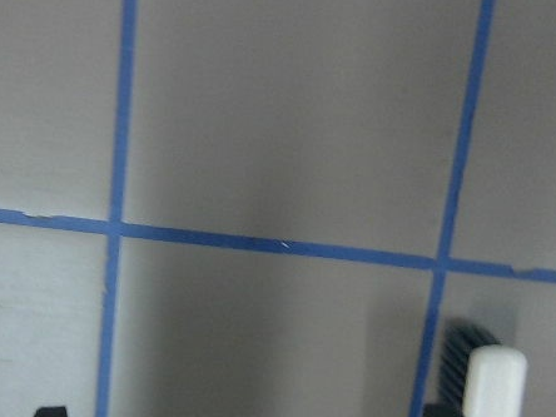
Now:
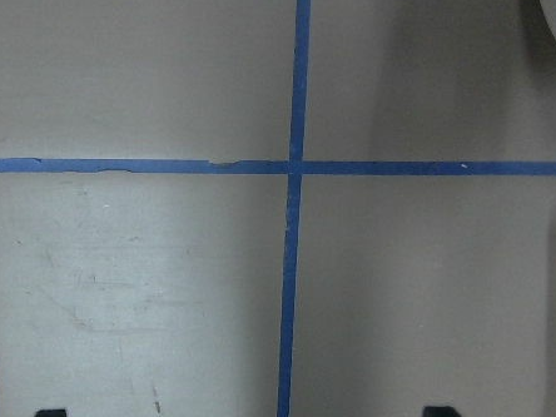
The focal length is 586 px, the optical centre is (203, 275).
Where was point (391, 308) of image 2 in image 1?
[209, 382]
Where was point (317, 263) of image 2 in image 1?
[134, 329]
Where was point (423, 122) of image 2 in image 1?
[247, 195]
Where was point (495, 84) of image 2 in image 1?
[319, 165]
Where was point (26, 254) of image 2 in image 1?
out of view
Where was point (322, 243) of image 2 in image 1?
[140, 309]
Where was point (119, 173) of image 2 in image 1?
out of view
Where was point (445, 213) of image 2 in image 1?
[266, 289]
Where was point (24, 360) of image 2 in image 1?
out of view
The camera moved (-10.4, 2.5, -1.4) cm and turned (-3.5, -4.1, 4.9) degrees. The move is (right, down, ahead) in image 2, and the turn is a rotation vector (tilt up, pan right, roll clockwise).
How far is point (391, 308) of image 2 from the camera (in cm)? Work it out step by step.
Same point in image 1: (209, 382)
Lens distortion: small
Corrected for the turn = (209, 382) rotated by (3.5, 4.1, -4.9) degrees = (258, 343)
Shift in x = 258 - 391 = -133 px
Pixels from centre = 258 - 203 = 55 px
Depth = (focal length × move right - pixels from centre × move ahead) / shift = (586 × (-10.4) - 55 × (-1.4)) / (-133) = (-6094.4 - (-77)) / (-133) = -6017.4 / (-133) = 45.2 cm
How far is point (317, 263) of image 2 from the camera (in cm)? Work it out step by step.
Same point in image 1: (134, 329)
Lens distortion: small
Corrected for the turn = (134, 329) rotated by (3.5, 4.1, -4.9) degrees = (180, 297)
Shift in x = 180 - 317 = -137 px
Pixels from centre = 180 - 203 = -23 px
Depth = (focal length × move right - pixels from centre × move ahead) / shift = (586 × (-10.4) - (-23) × (-1.4)) / (-137) = (-6094.4 - 32.2) / (-137) = -6126.6 / (-137) = 44.7 cm
